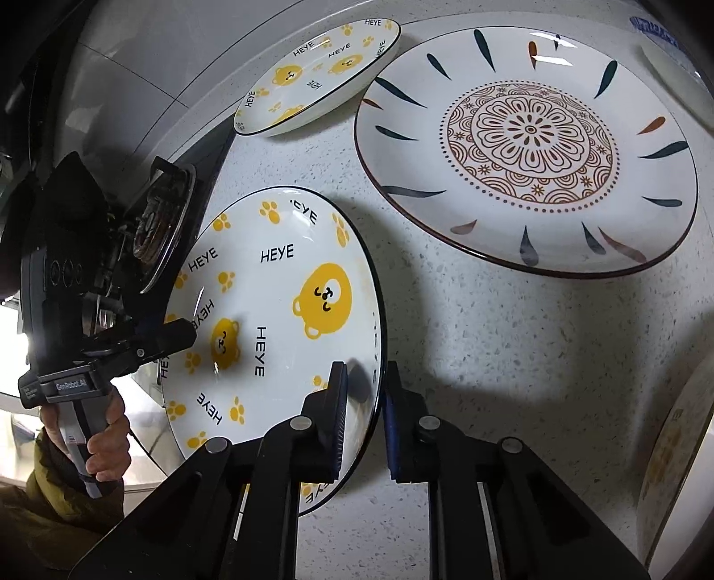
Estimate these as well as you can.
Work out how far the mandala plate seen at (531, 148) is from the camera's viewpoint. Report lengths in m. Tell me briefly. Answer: 0.11 m from the camera.
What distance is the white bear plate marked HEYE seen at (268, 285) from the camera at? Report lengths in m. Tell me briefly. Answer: Close to 0.17 m.
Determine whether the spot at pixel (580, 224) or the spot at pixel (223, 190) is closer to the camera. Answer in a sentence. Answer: Pretty sure it's the spot at pixel (580, 224).
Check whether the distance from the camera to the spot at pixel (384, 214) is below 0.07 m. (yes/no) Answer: No
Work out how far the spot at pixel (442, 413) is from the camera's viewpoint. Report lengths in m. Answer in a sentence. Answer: Its depth is about 0.12 m.
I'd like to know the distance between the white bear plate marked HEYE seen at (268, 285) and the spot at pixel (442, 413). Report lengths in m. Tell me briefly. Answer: roughly 0.13 m
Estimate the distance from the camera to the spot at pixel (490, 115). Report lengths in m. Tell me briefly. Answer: About 0.12 m from the camera.
